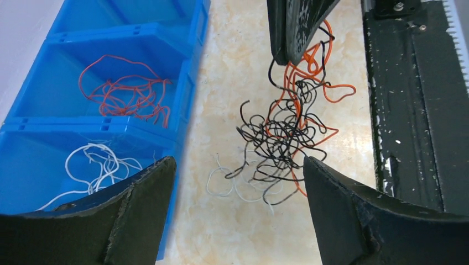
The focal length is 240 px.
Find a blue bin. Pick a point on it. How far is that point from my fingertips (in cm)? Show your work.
Where the fingertips would meet: at (238, 163), depth ≈ 14.9 cm
Blue bin: at (51, 102), depth ≈ 38.4 cm
Ahead = object depth − fingertip depth = 38.4 − 14.9 = 23.5 cm
Right of the fingertips ≈ -30.5 cm
Down from the fingertips ≈ -6.8 cm
Total distance = √(ahead² + right² + down²) = √(23.5² + (-30.5)² + (-6.8)²) = 39.1 cm
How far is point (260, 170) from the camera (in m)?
0.349
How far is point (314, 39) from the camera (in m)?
0.416
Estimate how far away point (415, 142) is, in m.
0.317
